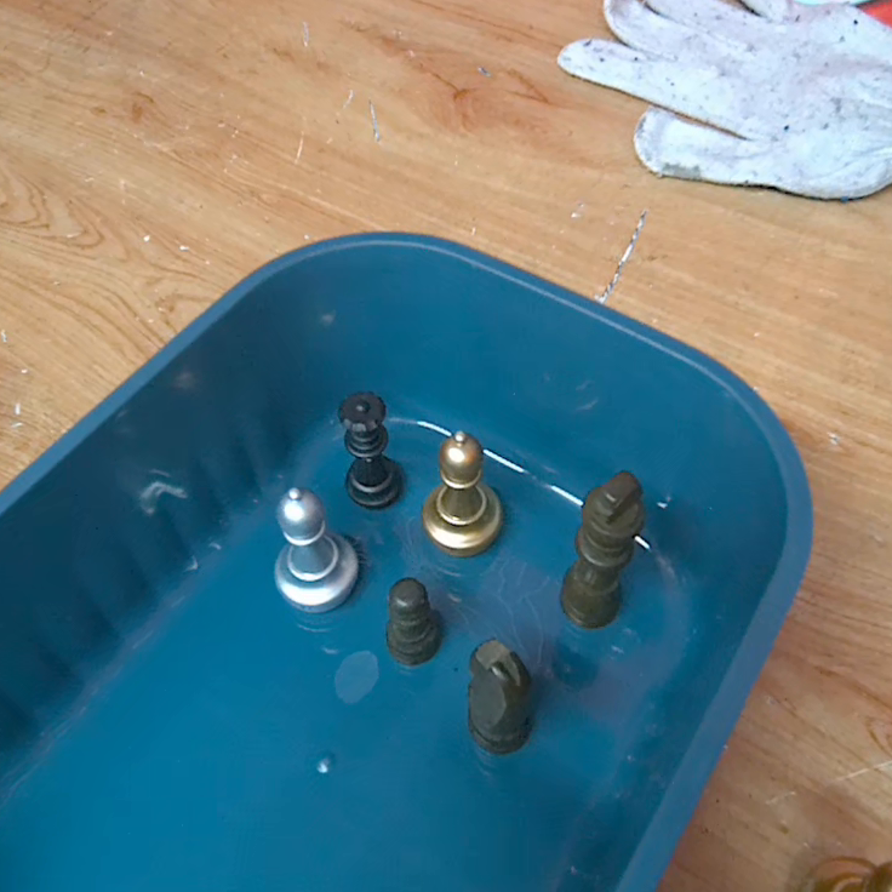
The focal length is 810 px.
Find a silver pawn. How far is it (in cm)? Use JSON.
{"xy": [318, 567], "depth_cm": 24.0}
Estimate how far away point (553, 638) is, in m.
0.24
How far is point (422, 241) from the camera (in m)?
0.24
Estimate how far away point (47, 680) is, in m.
0.23
